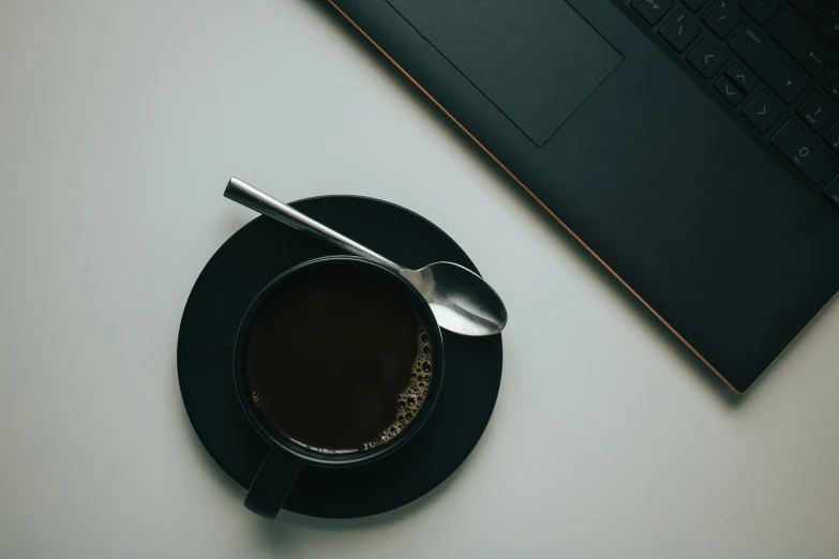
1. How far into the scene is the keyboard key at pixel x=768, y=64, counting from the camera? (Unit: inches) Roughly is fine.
15
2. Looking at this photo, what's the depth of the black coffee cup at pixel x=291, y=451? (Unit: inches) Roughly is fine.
13
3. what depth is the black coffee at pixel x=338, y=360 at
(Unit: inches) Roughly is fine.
14
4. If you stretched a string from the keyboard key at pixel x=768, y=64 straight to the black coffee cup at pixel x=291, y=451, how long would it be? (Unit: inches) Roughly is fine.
11
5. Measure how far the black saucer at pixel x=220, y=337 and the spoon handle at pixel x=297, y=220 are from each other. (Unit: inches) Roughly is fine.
3
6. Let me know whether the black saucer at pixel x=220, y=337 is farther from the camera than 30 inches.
nope
